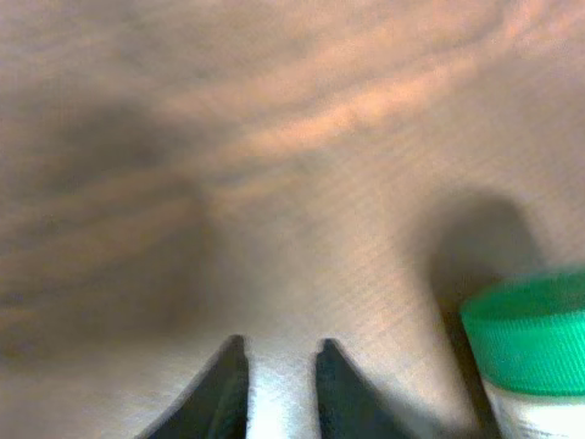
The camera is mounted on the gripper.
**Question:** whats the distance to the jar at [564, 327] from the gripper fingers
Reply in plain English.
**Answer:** From the end effector fingertips to the jar at [564, 327] it is 8.5cm.

